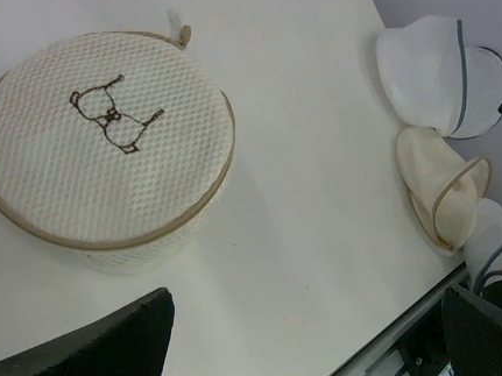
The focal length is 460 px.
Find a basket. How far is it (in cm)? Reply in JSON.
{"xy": [100, 143], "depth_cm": 27.9}
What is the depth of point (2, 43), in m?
0.363
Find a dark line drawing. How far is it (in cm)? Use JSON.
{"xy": [121, 128], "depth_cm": 28.3}
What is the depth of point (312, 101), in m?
0.597
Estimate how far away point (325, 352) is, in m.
0.493
